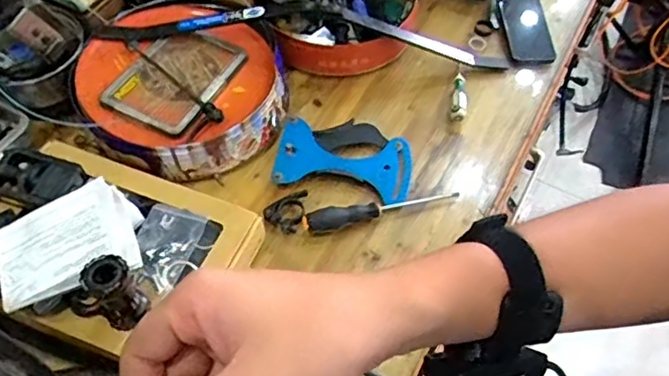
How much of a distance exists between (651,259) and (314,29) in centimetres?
78.0

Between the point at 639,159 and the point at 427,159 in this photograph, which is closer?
the point at 427,159

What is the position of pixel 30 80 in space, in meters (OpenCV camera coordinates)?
(-0.435, -0.154, 0.875)

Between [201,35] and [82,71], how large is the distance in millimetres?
175

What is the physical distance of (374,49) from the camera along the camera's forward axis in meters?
0.950

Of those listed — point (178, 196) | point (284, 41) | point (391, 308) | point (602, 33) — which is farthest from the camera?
point (602, 33)

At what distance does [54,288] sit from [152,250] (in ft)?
0.379

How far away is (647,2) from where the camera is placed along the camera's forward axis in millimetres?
2090

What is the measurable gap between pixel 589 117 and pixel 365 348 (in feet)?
6.393

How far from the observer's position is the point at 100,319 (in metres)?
0.675

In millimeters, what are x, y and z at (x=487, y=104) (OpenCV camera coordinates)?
(247, -135, 921)

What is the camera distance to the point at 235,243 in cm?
76.7

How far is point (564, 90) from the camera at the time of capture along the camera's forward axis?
148.7cm

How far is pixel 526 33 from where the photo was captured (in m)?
1.004

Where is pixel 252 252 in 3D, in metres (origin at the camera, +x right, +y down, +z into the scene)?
(-0.107, 0.085, 0.772)

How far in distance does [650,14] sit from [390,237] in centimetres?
189.9

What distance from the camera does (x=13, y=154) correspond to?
772 mm

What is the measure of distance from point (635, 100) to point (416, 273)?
7.125 feet

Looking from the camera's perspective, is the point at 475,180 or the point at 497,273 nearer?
the point at 497,273

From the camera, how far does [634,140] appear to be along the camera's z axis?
200.3cm

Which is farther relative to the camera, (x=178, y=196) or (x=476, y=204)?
(x=476, y=204)

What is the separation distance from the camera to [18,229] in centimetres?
69.4

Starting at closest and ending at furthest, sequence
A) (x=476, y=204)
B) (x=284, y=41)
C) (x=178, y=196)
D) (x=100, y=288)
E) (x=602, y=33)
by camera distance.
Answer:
1. (x=100, y=288)
2. (x=178, y=196)
3. (x=476, y=204)
4. (x=284, y=41)
5. (x=602, y=33)
